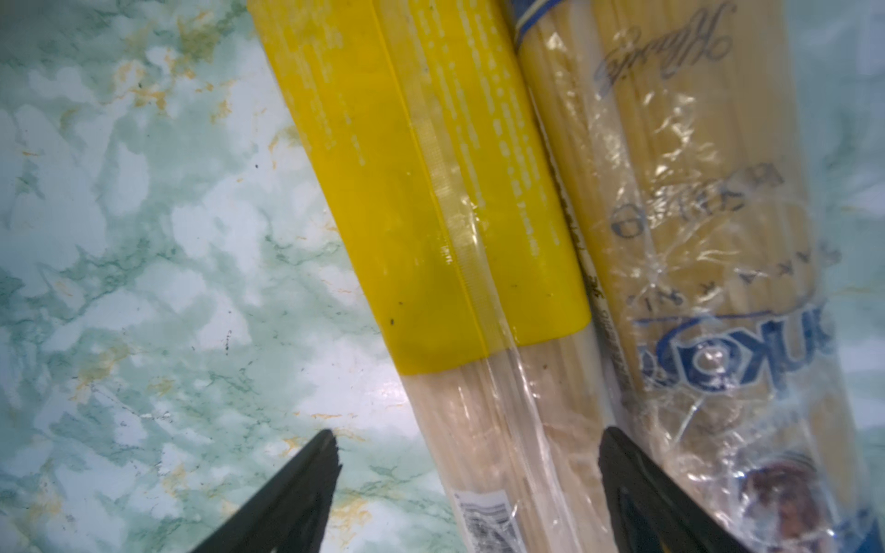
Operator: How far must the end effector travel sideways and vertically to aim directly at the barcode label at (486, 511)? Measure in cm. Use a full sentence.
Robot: Pointing the fingers straight at the barcode label at (486, 511) calls for a shift of 1 cm right and 4 cm down.
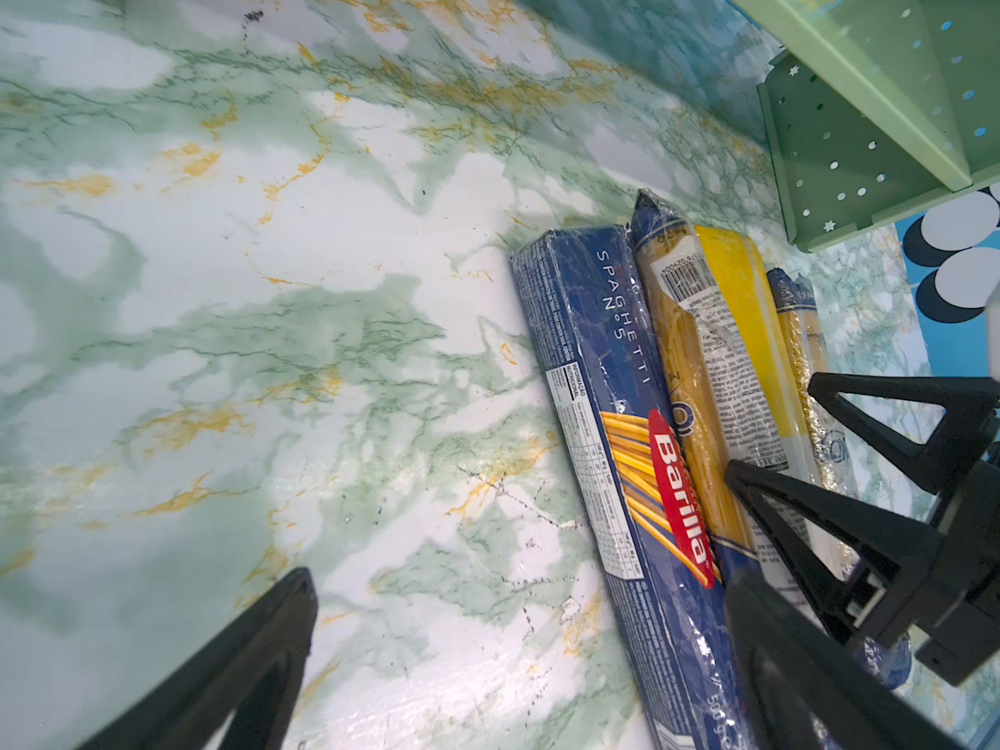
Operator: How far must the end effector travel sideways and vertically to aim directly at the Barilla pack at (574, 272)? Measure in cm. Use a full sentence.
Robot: Pointing the fingers straight at the Barilla pack at (574, 272) calls for a shift of 3 cm right and 3 cm up.
